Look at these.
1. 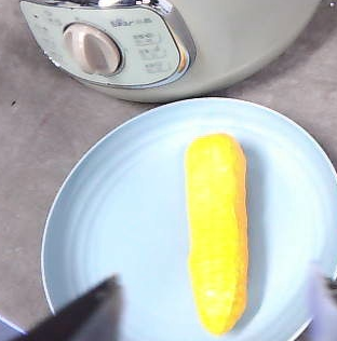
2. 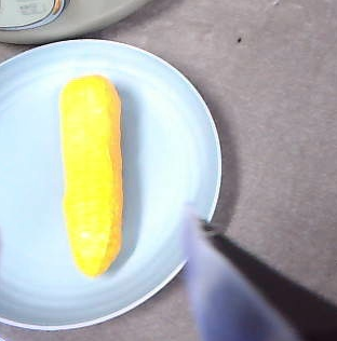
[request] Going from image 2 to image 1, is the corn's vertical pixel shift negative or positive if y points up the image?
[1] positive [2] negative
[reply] [2]
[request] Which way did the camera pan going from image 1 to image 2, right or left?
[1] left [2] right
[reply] [2]
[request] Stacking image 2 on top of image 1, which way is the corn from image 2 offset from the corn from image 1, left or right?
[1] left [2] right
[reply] [1]
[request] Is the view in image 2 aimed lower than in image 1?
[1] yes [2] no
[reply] [1]
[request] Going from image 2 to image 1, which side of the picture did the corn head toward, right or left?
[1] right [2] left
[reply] [1]
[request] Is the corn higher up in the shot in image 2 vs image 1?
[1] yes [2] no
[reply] [1]
